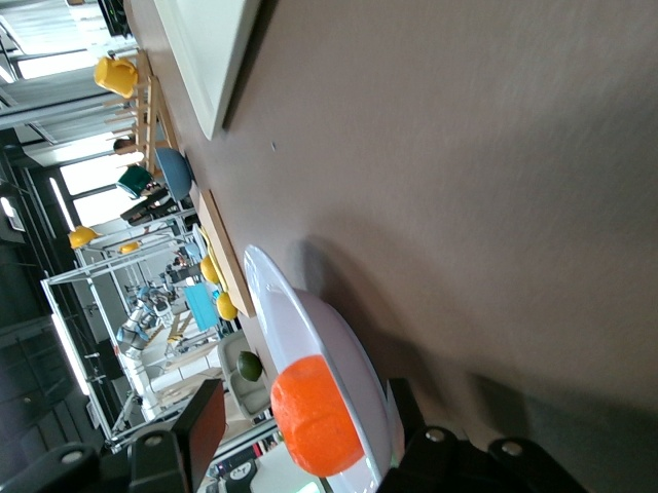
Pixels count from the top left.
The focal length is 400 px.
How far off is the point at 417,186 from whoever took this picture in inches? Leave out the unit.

5.2

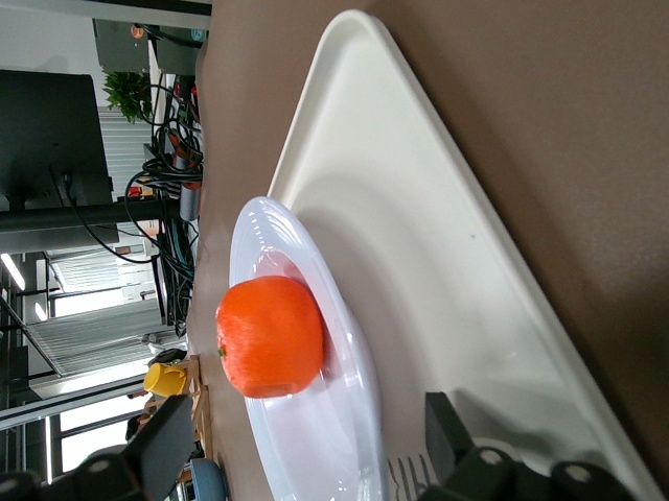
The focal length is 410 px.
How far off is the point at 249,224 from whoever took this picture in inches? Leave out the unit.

10.1

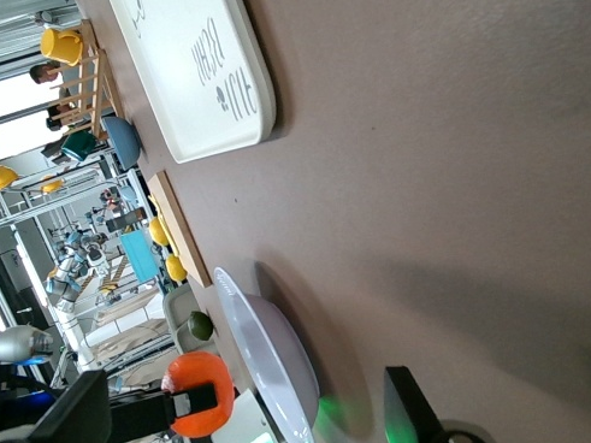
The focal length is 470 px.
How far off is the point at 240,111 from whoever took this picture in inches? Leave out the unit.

12.3

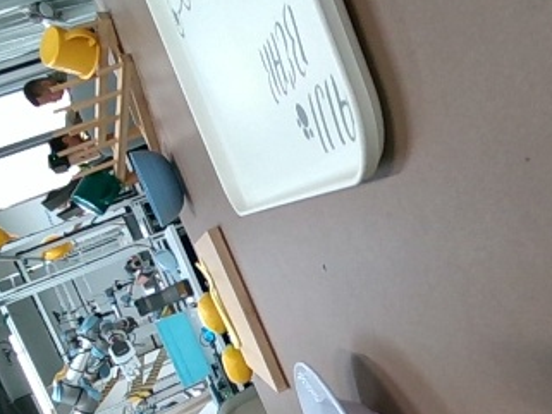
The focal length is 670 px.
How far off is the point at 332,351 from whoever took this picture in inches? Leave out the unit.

20.4

